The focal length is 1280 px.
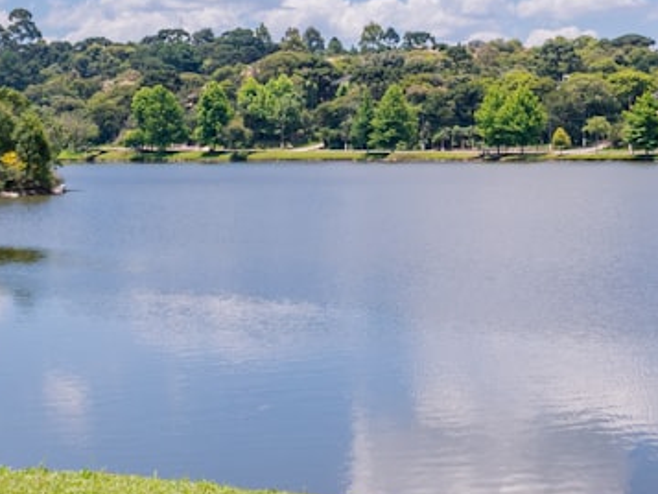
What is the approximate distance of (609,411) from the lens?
2296cm

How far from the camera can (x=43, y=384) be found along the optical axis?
2663 centimetres

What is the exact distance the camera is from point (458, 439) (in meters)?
21.3

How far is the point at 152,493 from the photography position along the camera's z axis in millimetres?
14495

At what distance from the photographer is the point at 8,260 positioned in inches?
2027

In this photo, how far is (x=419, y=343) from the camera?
3074cm

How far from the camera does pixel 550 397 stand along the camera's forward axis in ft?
79.8

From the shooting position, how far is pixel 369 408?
2379cm

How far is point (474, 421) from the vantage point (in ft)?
74.0
